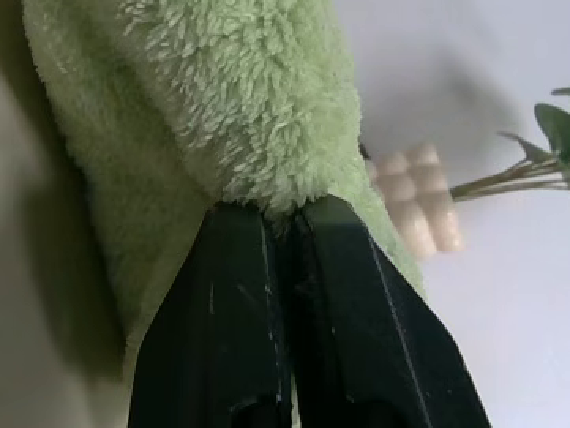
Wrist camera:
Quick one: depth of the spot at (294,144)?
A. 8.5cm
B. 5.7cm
A
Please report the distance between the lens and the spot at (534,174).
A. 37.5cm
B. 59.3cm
B
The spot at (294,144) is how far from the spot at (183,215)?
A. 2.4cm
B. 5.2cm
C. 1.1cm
A
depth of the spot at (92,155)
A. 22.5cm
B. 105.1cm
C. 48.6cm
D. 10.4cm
D
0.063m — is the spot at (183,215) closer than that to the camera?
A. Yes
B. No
B
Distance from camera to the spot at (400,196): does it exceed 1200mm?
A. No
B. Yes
A
